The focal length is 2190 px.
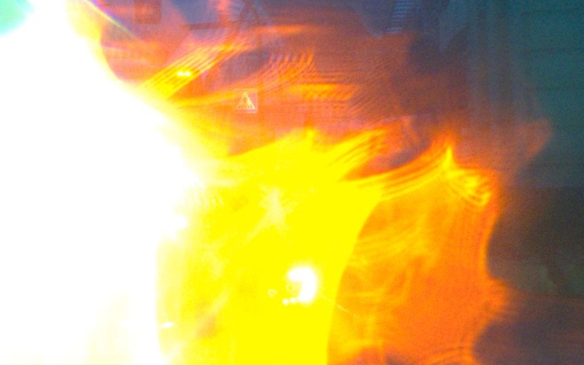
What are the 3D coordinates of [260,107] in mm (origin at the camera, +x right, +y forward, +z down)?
(-995, 68291, -2319)

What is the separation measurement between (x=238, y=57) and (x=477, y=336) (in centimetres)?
5129

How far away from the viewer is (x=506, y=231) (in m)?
24.9

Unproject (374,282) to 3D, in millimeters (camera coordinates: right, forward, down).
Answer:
(369, 9794, 443)

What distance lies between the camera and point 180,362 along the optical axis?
9.61 m

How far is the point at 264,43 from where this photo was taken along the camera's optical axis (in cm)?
6818

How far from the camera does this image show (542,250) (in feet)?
66.9

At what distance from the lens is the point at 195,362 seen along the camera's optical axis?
31.5ft

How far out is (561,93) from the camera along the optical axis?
2167 cm

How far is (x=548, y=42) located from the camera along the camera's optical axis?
71.0 ft

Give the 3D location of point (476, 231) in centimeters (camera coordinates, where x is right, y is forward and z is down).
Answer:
(206, 2465, 55)

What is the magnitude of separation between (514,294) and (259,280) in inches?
436

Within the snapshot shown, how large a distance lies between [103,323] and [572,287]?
10545 millimetres

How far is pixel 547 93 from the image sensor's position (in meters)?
21.9

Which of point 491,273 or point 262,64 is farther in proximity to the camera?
point 262,64

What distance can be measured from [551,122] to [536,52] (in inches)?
61.5

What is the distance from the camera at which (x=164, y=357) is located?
9587 millimetres

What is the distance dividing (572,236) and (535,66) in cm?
377

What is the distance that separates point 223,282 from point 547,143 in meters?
12.7
